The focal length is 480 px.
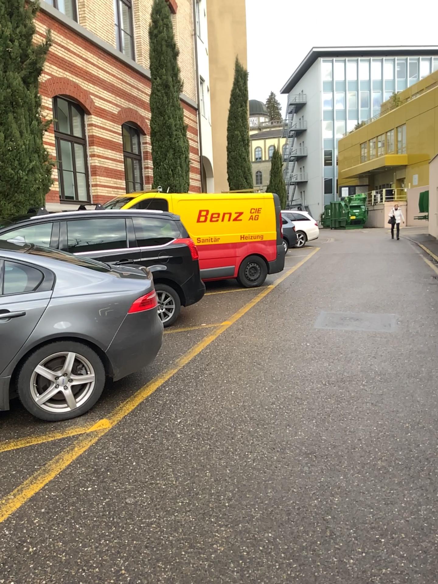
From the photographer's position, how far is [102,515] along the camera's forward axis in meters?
2.53

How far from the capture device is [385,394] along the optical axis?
398cm

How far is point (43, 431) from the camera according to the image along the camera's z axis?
3521 mm

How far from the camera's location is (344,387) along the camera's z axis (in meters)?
4.17

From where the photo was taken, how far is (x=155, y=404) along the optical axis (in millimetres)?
3979

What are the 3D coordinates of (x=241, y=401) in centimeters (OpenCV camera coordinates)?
(20, 95, 398)

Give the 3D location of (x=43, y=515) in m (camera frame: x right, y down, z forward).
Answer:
(-0.92, 1.21, 2.55)

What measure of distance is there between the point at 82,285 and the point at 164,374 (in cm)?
123

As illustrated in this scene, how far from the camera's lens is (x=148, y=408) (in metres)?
3.89

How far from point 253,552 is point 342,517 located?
0.52 m

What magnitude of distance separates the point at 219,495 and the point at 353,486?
76cm

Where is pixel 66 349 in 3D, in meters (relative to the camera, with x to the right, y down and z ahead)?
(-1.16, 0.48, 3.68)

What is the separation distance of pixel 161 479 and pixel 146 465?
201mm

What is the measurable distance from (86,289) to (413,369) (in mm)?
2999

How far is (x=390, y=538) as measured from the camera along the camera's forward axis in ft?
7.52

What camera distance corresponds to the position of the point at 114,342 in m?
3.86

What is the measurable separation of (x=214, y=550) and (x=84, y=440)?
4.78 ft

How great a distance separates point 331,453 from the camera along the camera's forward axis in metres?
3.08
